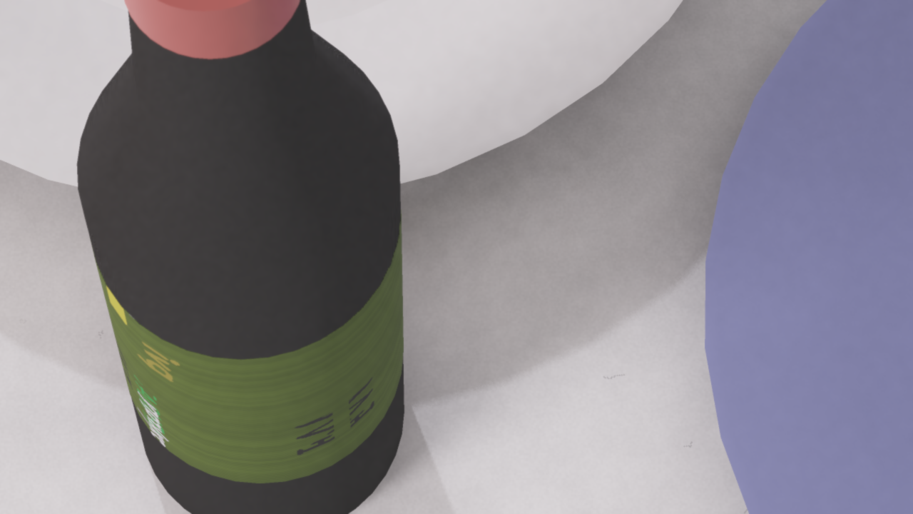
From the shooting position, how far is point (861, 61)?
0.725m

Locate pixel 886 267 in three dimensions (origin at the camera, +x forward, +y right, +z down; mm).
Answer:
(714, 98, 2)

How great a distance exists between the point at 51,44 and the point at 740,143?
0.163 metres

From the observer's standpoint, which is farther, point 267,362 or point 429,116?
point 429,116

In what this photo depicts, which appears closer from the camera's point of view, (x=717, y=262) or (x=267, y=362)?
(x=267, y=362)

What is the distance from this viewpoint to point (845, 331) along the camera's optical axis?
705mm

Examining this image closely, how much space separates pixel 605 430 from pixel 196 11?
0.243m

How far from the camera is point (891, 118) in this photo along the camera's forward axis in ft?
2.374

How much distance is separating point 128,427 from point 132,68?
0.577 ft

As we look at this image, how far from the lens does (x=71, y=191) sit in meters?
0.727

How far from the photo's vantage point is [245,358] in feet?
1.932

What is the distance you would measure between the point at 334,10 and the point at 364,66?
19mm

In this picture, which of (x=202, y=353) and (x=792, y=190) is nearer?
(x=202, y=353)

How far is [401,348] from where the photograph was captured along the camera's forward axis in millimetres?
659

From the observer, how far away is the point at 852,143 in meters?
0.720

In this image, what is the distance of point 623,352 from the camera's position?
2.340 ft

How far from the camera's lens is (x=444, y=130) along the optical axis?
710mm

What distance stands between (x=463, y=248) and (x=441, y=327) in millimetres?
20

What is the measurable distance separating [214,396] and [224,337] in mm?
34

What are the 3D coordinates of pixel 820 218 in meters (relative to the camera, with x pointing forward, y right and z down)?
(0.713, 0.083, -0.009)

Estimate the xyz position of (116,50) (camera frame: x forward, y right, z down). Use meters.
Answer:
(0.732, -0.080, -0.048)
